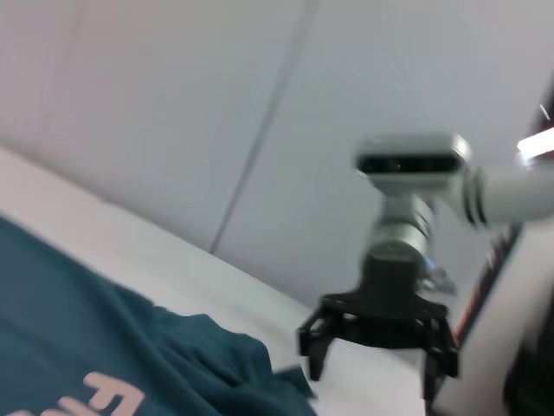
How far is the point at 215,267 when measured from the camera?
84.6cm

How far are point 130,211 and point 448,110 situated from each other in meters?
0.57

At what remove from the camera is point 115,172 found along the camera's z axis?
0.96 metres

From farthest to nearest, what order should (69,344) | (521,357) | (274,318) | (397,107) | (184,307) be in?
(521,357) → (397,107) → (274,318) → (184,307) → (69,344)

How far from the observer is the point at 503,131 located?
818mm

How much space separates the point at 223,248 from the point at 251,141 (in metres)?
0.19

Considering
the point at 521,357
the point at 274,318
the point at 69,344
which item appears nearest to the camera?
the point at 69,344

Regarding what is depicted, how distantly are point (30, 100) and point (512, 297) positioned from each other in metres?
2.39

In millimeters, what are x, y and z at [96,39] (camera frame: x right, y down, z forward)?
(-311, -306, 945)

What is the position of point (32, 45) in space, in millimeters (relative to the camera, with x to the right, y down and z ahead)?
(-436, -304, 973)

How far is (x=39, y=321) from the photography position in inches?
17.61

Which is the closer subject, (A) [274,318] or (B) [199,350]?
(B) [199,350]

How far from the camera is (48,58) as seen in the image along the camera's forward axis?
3.177 feet

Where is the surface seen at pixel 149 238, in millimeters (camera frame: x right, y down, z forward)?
(-193, 43, 833)

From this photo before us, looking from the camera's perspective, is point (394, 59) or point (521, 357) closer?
point (394, 59)

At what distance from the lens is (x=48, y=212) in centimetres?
74.5

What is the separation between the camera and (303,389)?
1.744 ft

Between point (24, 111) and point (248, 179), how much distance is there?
1.465 feet

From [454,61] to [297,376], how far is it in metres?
0.55

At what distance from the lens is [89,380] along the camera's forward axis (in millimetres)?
401

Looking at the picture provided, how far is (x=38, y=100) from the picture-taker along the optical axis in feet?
3.22

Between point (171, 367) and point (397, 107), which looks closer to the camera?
point (171, 367)

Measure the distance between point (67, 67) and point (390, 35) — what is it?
1.875 ft
